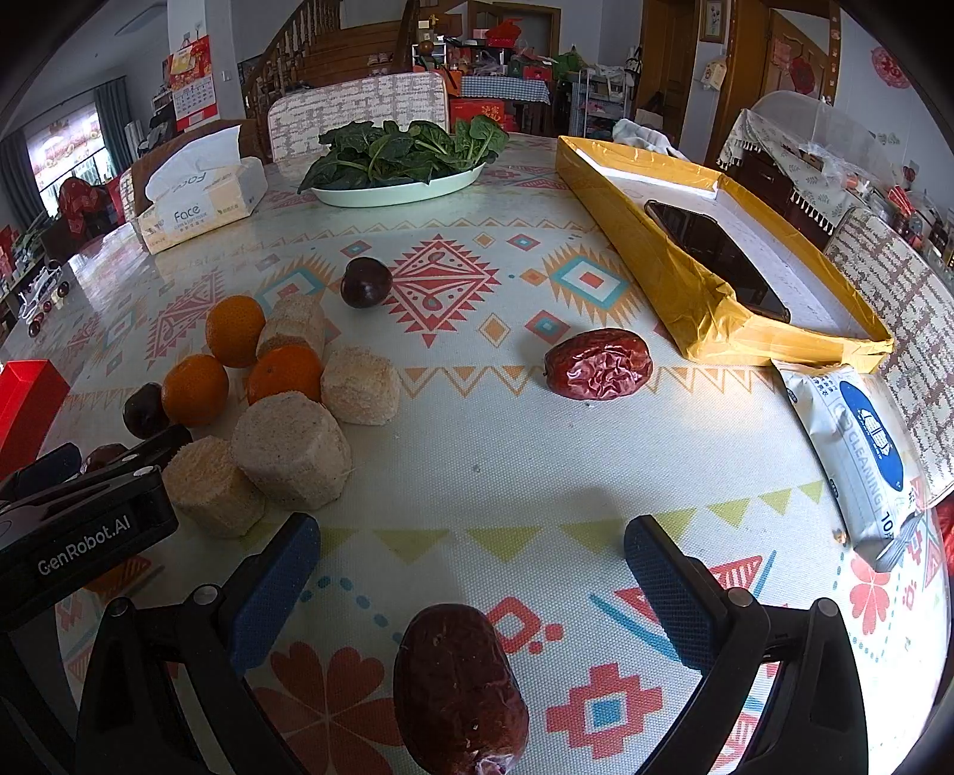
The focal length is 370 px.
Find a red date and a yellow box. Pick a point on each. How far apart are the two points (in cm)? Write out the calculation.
Red date: pixel (604, 364), depth ≈ 13.0 cm
Yellow box: pixel (710, 326), depth ≈ 13.8 cm
Gap in the image plane ≈ 6.2 cm
Depth gap = 13.8 - 13.0 = 0.8 cm
Distance = √(gap in the image plane² + depth gap²) = √(6.2² + 0.8²) = 6.3 cm
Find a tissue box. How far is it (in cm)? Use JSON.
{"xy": [210, 200], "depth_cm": 25.1}
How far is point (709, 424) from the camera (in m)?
0.14
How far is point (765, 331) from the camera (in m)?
0.13
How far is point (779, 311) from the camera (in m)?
0.17
